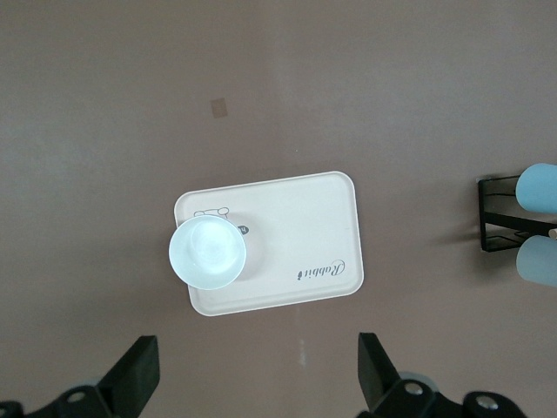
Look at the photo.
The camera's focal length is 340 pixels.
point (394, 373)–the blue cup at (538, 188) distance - 506 mm.
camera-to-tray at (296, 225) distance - 586 mm.
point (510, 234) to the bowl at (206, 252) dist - 542 mm.
